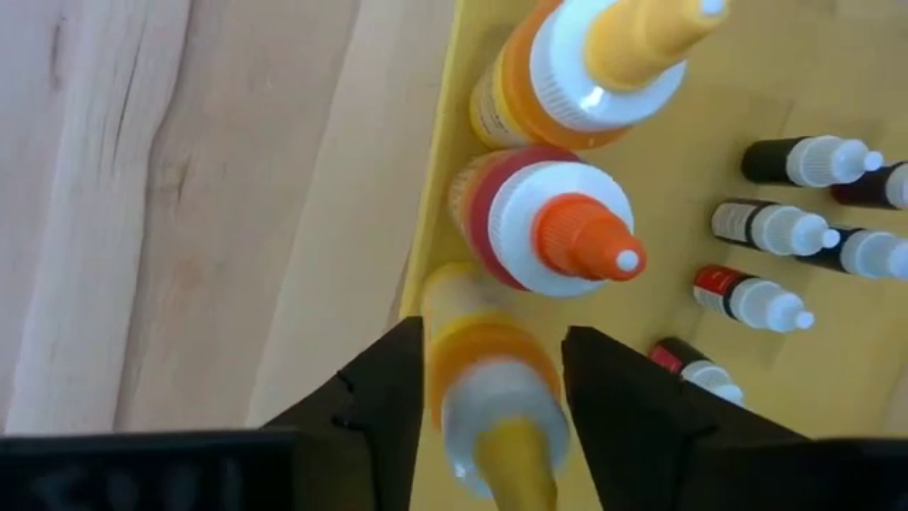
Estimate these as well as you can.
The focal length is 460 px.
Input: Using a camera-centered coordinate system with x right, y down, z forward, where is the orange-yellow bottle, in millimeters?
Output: (4, 23, 104)
